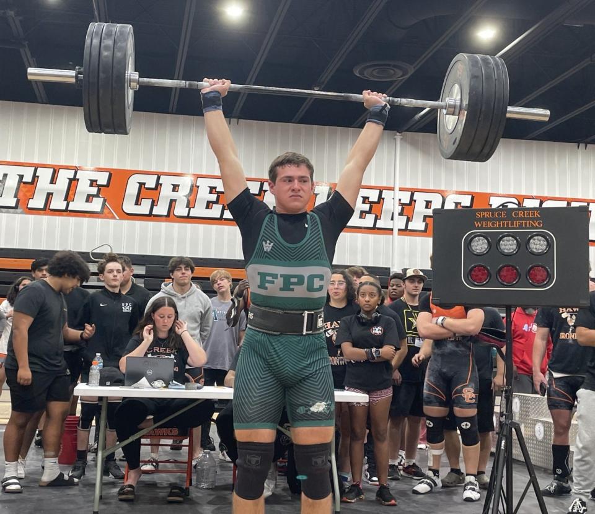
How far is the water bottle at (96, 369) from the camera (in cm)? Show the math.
Edges: (99, 353), (92, 386)
Real span ≈ 21.3 cm
Apparent span = √((99 − 92)² + (386 − 353)²) = 34 px
Focal length ≈ 660 px
Distance from the camera = focal length × real span ÷ apparent span = 660 × 21.3 ÷ 34 = 413.5 cm
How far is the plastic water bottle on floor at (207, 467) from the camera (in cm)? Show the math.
Edges: (206, 450), (205, 489)
Real span ≈ 25.8 cm
Apparent span = √((206 − 205)² + (489 − 450)²) = 39 px
Distance from the camera = focal length × real span ÷ apparent span = 660 × 25.8 ÷ 39 = 436.6 cm
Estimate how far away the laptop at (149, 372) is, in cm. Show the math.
Edges: (124, 371), (173, 373)
Real span ≈ 28.7 cm
Apparent span = √((173 − 124)² + (373 − 371)²) = 49 px
Distance from the camera = focal length × real span ÷ apparent span = 660 × 28.7 ÷ 49 = 386.6 cm
